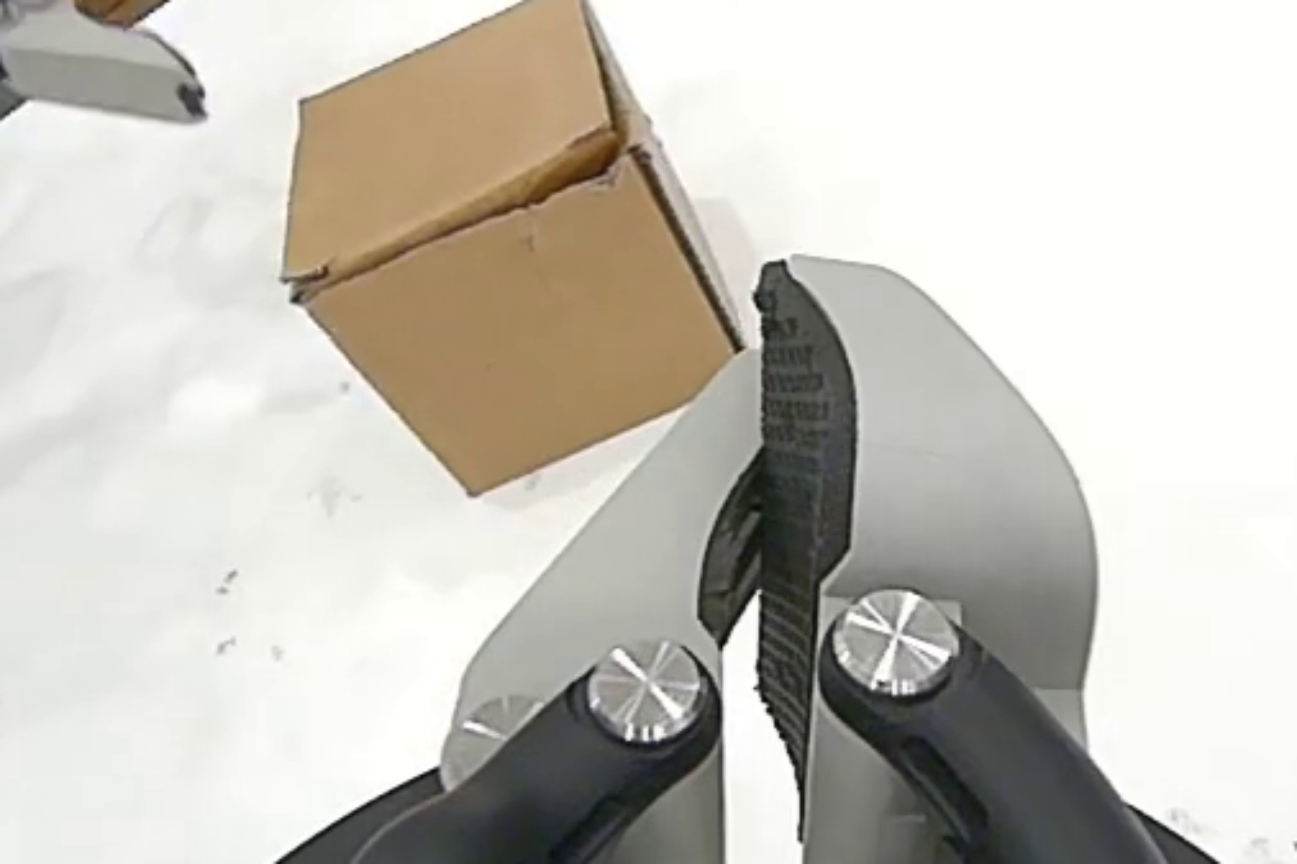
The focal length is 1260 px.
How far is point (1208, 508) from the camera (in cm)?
26.3
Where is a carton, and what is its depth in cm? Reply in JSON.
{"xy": [495, 226], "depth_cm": 27.6}
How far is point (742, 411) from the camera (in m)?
0.117
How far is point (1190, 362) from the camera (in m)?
0.287
